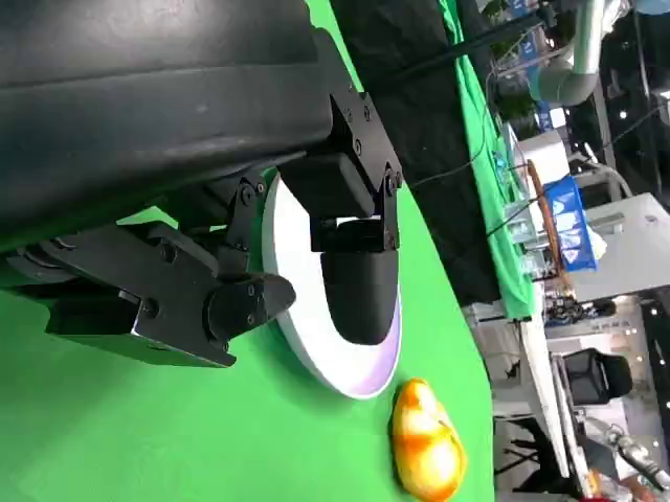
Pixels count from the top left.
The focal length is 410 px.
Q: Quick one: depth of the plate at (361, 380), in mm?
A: 314 millimetres.
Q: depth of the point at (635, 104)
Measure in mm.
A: 4947 millimetres.
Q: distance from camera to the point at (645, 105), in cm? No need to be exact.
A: 492 centimetres.
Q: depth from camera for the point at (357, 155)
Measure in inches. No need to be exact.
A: 4 inches.
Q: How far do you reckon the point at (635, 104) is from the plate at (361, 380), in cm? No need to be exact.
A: 615 centimetres.
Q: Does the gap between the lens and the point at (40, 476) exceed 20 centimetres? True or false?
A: False.
